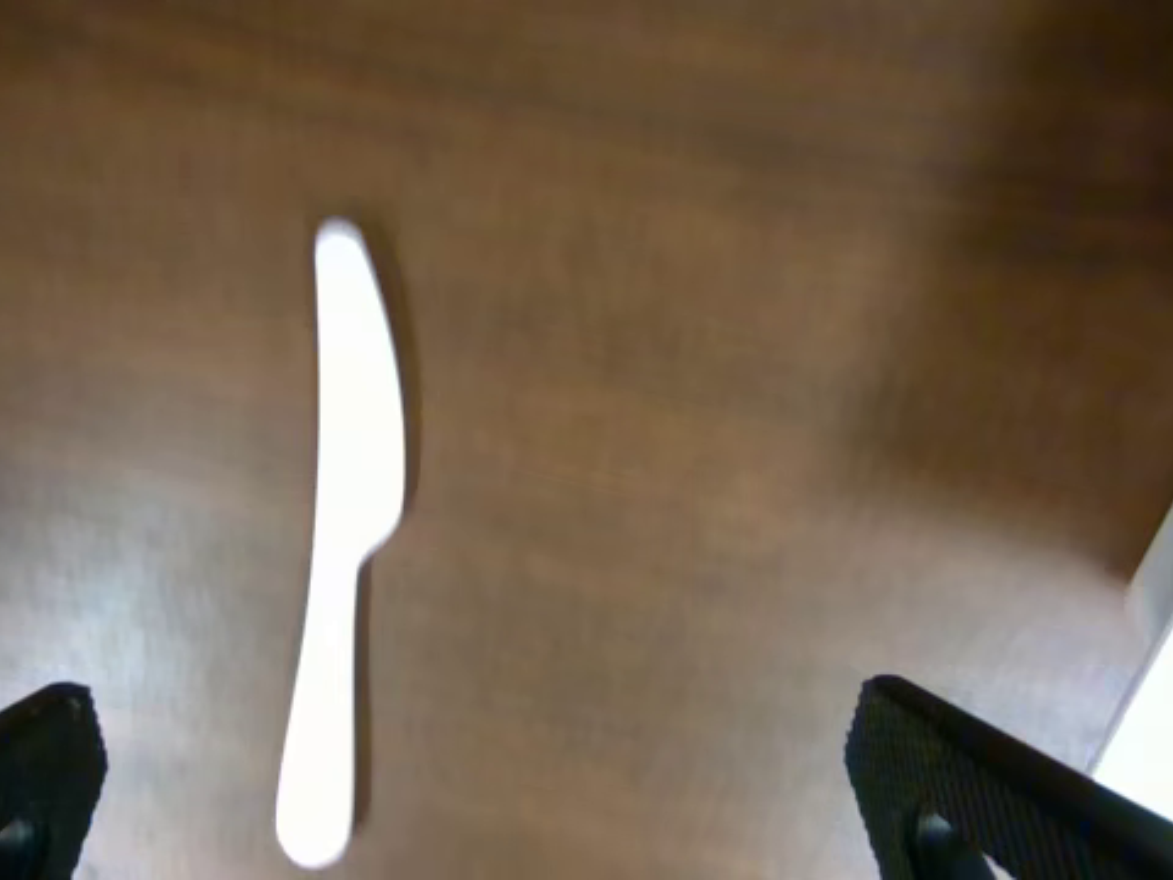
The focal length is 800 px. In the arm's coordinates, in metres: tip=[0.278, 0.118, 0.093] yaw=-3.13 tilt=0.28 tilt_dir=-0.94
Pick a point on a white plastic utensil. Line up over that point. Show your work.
White plastic utensil: at (358, 424)
Where the gripper would land: (546, 486)
Offset right in the picture ≈ -0.047 m
Offset up in the picture ≈ 0.015 m
Picture right, in the arm's axes = (cos(yaw), sin(yaw)) = (cos(-3.13), sin(-3.13)) = (-1.000, -0.012)
Picture up, in the arm's axes = (-sin(yaw), cos(yaw)) = (0.012, -1.000)
Move = offset right · picture right + offset up · picture up = -0.047 · (-1.000, -0.012) + 0.015 · (0.012, -1.000) = (0.047, -0.014) m
Target = tip + move = (0.278, 0.118) + (0.047, -0.014) = (0.325, 0.104) m
Length of the move = √(0.047² + (-0.014)²) = 0.049 m
Lined up before the move (within 0.02 m)? 0.049 ≥ 0.02, so no
